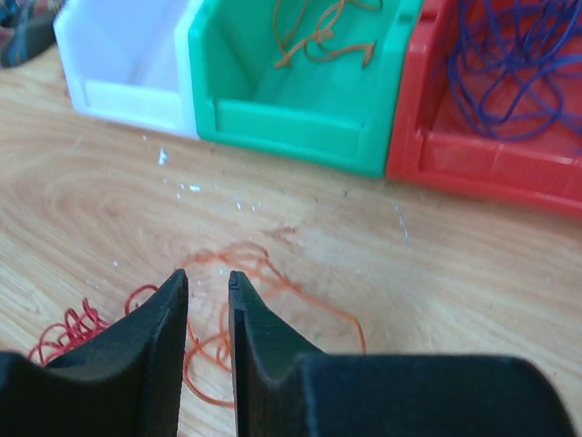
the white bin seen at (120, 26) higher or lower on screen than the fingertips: Higher
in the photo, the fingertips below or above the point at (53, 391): Above
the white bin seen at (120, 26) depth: 13 in
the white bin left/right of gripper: Left
